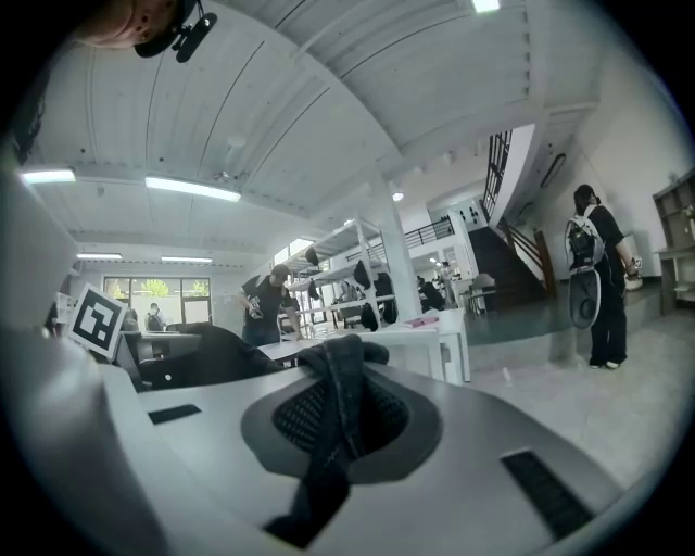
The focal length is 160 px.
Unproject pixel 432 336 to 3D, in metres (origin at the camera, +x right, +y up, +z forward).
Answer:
(0.275, -0.192, 0.498)

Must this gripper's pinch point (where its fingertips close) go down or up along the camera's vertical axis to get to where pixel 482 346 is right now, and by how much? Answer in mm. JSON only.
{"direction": "down", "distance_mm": 805}

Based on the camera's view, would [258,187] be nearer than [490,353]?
No

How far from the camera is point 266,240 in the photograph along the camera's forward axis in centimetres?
372.0

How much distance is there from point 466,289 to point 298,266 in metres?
3.389

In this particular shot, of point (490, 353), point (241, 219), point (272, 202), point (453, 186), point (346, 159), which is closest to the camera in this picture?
point (490, 353)

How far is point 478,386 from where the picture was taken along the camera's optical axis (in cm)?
110.5

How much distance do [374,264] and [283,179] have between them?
177.2cm

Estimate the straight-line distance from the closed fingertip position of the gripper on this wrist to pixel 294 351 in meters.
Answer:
1.627

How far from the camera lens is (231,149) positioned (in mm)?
1133

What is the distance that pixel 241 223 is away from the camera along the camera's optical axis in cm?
276.7

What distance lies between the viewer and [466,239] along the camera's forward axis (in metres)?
2.987

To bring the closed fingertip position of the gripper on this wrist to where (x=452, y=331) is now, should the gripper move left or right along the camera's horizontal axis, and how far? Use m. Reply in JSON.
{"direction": "right", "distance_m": 0.561}

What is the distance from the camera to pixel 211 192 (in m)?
1.432

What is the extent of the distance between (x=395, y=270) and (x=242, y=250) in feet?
11.957

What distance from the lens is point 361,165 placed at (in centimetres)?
208.1

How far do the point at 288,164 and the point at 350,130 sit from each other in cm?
88.9

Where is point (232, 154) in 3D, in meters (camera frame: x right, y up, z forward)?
(-1.375, 1.453, 1.384)

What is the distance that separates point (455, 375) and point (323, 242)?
1.869 meters

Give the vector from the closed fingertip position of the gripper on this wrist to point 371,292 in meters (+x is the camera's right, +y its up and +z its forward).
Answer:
(0.207, -0.076, 1.413)

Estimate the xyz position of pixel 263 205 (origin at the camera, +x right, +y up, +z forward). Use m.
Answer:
(-1.344, 1.128, 2.219)

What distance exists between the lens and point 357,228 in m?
1.626

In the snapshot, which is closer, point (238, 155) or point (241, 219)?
point (238, 155)

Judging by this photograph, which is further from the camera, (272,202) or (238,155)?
(272,202)

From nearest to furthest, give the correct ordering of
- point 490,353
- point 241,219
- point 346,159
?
point 490,353 → point 346,159 → point 241,219

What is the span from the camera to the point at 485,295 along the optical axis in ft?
8.979

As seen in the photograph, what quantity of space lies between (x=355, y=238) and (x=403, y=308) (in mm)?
1095
